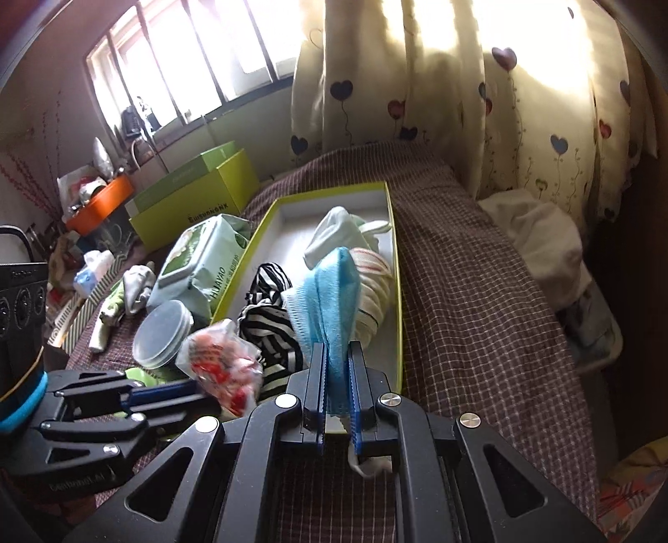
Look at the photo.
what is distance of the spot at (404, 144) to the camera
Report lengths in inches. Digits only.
16.1
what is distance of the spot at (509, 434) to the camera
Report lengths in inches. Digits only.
4.3
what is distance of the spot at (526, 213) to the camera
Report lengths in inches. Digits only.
15.9
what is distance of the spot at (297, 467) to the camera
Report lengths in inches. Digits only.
5.5
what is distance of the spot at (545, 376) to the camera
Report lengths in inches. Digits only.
4.9
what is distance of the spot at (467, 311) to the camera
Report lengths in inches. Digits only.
7.4
